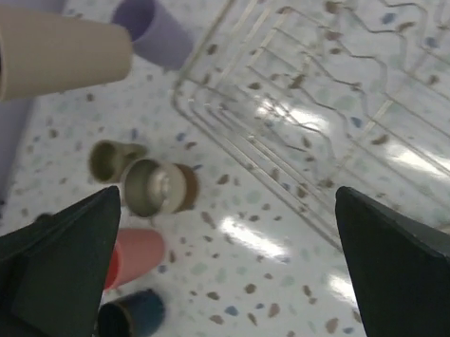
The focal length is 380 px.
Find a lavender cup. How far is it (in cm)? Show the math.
Position in the image: (160, 40)
Edge pixels: (122, 1), (183, 64)
Size in pixels = √((183 − 122)² + (64 − 1)²) = 88 px
True size ≈ 11.9 cm
Distance = focal length × true size ÷ size in pixels = 380 × 11.9 ÷ 88 = 51.4 cm
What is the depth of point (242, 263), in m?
0.493
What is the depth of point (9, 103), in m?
0.725
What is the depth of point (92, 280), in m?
0.121
